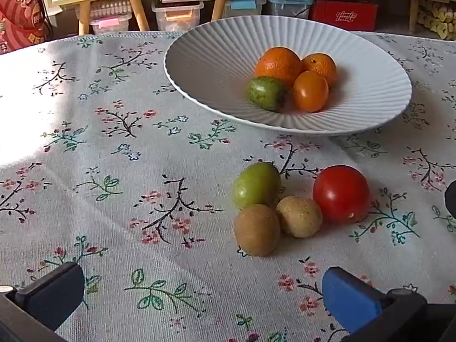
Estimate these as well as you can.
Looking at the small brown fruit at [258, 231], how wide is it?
2.5cm.
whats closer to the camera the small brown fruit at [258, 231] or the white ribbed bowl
The small brown fruit.
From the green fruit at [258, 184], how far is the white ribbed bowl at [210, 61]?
15.7cm.
